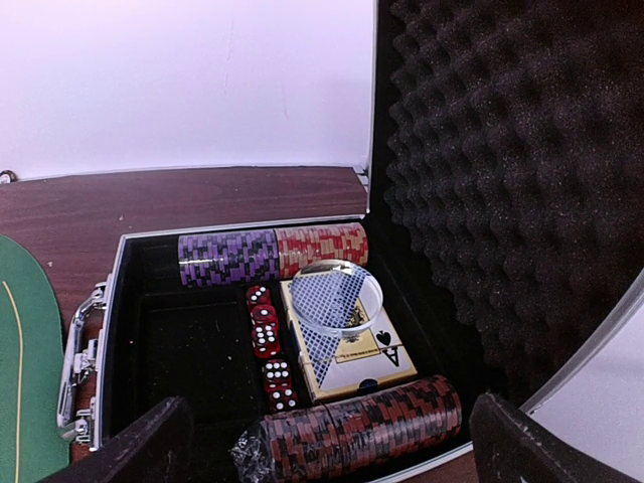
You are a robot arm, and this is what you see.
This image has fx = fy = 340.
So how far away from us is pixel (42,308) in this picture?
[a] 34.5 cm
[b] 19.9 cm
b

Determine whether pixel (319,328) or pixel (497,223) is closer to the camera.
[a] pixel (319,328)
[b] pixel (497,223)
b

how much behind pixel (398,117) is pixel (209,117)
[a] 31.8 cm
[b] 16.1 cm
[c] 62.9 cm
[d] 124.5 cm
b

